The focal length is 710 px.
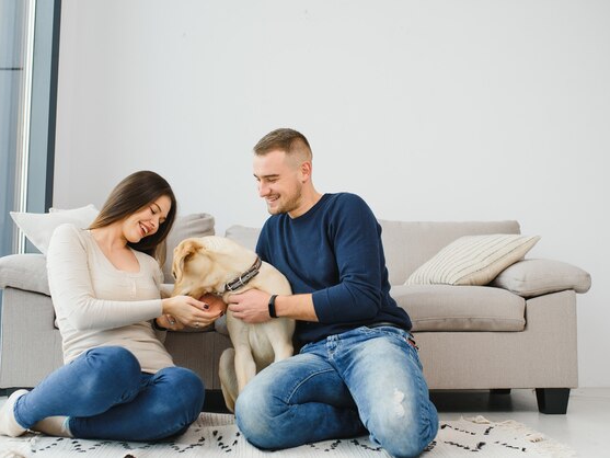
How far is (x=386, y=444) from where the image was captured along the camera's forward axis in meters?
1.79

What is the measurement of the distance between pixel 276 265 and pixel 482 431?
33.6 inches

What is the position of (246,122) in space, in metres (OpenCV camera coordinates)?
(-0.31, -0.57, 3.79)

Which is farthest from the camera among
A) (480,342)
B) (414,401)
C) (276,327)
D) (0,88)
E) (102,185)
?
(102,185)

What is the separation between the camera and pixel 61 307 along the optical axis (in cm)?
200

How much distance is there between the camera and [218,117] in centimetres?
379

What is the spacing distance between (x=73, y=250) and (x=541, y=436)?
1.50 meters

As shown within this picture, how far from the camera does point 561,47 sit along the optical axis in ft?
12.5

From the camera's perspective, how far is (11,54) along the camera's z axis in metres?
3.27

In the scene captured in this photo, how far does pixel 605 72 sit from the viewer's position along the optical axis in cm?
379

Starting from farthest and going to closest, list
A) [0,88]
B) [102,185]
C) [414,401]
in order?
[102,185], [0,88], [414,401]

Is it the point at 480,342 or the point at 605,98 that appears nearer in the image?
the point at 480,342

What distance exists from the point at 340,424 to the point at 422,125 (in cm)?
216

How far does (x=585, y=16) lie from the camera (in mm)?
3801

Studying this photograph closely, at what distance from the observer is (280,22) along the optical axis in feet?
12.5

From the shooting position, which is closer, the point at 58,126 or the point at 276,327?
the point at 276,327

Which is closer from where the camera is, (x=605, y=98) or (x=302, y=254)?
(x=302, y=254)

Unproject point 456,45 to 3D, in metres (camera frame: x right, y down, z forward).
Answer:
(0.82, -0.99, 3.81)

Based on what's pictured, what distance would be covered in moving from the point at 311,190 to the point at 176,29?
2006mm

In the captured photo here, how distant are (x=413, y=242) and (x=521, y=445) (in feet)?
4.68

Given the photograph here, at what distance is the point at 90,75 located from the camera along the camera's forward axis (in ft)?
12.4

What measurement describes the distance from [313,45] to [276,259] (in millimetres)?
1923

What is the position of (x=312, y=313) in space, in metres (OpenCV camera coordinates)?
(0.02, 0.24, 2.00)
